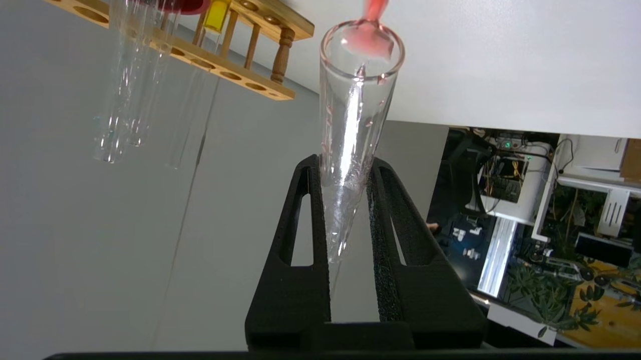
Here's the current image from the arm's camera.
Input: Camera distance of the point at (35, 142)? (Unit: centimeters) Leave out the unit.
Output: 39.4
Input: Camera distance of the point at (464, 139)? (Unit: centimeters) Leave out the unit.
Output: 248.8
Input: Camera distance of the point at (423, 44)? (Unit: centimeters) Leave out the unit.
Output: 33.8
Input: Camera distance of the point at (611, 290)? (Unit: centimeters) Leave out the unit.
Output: 265.1
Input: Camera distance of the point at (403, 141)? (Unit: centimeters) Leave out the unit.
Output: 89.9
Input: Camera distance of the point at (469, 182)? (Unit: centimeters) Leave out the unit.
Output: 276.3
